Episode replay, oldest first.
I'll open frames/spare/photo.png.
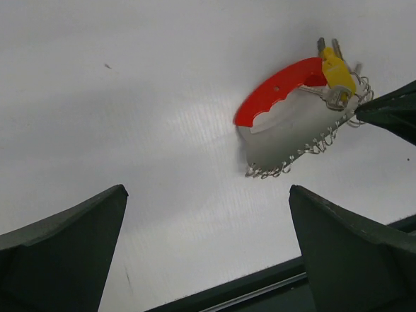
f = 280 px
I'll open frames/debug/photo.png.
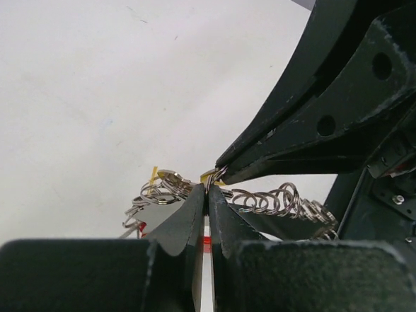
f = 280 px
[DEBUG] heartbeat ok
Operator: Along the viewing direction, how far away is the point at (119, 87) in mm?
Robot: 418
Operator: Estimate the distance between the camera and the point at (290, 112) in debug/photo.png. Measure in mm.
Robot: 132
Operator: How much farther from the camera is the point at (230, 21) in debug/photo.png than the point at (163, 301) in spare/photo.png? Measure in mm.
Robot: 230
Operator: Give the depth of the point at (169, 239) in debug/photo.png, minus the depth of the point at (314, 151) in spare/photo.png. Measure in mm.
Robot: -254
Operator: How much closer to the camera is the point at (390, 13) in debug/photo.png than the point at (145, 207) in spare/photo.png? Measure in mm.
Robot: 219
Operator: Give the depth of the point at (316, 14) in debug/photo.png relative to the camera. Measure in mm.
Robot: 110
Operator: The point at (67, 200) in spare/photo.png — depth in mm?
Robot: 284
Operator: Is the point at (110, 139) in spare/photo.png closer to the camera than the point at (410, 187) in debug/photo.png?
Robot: Yes
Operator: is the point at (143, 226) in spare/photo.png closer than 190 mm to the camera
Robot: No
